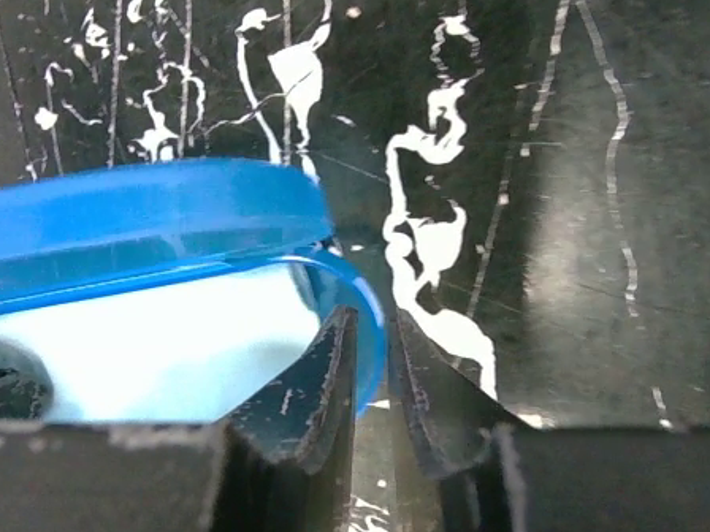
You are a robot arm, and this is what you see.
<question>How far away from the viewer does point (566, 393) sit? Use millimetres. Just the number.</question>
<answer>180</answer>
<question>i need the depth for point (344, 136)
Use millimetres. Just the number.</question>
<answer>176</answer>
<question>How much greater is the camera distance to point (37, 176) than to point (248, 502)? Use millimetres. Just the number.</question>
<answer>148</answer>
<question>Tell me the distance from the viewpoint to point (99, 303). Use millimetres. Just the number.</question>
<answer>187</answer>
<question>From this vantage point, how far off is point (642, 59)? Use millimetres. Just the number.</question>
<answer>159</answer>
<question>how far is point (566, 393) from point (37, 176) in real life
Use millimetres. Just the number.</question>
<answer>174</answer>
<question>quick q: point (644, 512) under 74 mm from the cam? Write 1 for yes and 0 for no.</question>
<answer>1</answer>
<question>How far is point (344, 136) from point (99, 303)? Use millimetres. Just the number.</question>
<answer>88</answer>
